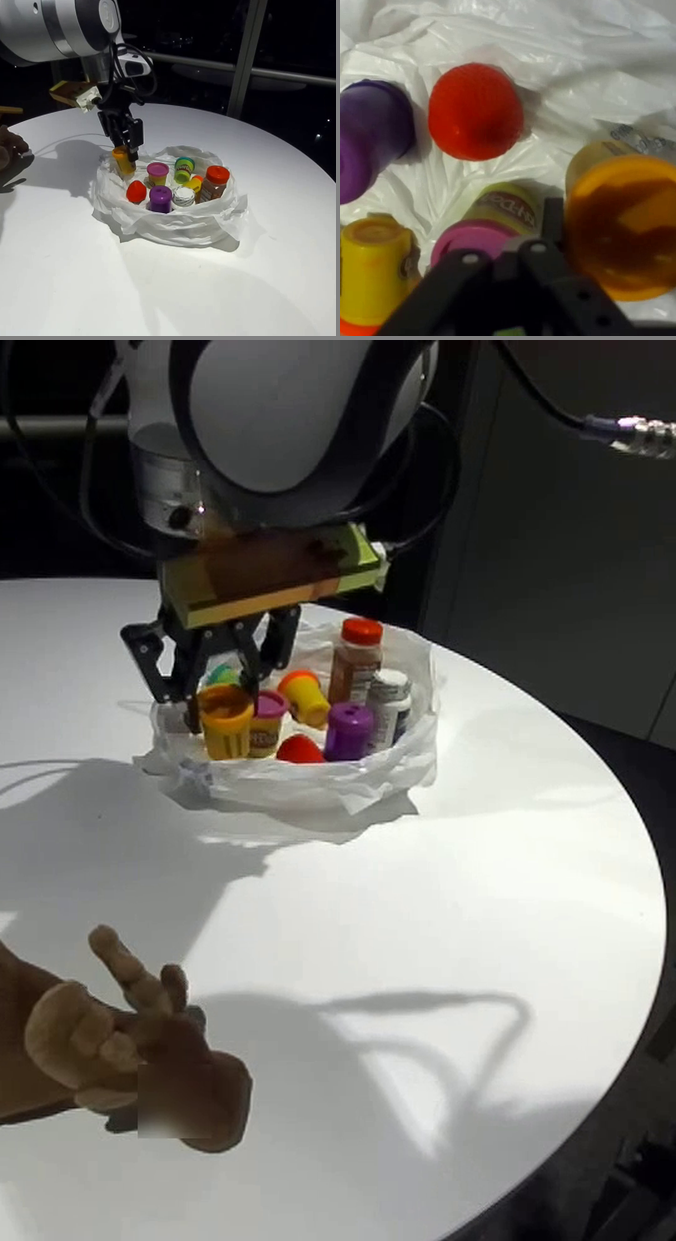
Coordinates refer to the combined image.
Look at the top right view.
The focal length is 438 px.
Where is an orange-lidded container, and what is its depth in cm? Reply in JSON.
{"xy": [636, 228], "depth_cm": 14.3}
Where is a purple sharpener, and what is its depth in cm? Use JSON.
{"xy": [340, 144], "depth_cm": 18.2}
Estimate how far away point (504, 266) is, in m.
0.124
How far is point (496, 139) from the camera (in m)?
0.194
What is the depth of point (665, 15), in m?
0.196
